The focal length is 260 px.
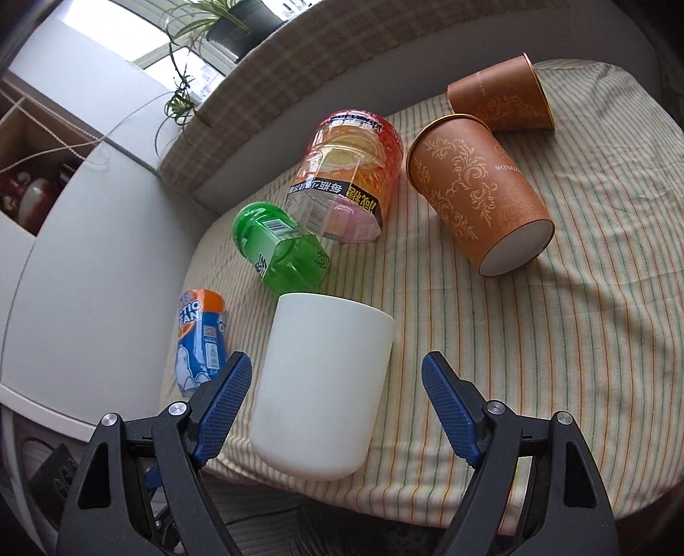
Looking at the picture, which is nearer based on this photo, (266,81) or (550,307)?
(550,307)

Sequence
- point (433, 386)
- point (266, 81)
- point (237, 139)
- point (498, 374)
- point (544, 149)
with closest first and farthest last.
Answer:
point (433, 386) → point (498, 374) → point (544, 149) → point (266, 81) → point (237, 139)

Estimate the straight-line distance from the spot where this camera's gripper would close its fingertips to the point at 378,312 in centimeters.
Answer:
3.0

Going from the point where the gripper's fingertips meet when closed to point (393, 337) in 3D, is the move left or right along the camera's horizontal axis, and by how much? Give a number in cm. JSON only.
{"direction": "right", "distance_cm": 3.1}

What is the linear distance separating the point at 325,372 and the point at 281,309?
43mm

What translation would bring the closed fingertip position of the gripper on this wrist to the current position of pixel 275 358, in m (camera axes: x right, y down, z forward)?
(-0.032, 0.001, -0.003)

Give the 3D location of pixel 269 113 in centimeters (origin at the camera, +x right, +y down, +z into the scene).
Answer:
(-12.2, -30.8, 39.4)

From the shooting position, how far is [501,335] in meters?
0.127

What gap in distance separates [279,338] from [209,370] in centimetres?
15.6

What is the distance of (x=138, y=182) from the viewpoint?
48.0 centimetres

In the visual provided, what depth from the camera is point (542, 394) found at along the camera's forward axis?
9.7 centimetres

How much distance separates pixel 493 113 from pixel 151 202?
0.686 metres

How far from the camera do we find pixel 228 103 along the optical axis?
369mm

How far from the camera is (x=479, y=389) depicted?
121mm

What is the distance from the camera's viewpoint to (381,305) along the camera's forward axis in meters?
0.186

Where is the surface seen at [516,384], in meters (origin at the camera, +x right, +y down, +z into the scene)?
(0.096, 0.054, 0.110)

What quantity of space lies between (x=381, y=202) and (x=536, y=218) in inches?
4.38

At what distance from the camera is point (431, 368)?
3.96 inches

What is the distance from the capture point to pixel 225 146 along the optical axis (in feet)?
1.504

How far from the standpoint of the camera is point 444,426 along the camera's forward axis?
0.261 ft

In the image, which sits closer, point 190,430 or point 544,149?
point 190,430

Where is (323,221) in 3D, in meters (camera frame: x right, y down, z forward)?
(-0.011, -0.052, 0.215)

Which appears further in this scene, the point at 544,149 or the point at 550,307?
the point at 544,149

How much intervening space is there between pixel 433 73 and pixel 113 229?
2.282ft

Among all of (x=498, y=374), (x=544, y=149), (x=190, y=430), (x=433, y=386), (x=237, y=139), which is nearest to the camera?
(x=190, y=430)

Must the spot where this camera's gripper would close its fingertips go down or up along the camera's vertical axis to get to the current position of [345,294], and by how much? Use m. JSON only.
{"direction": "up", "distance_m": 0.028}

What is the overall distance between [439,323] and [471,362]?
0.033 metres
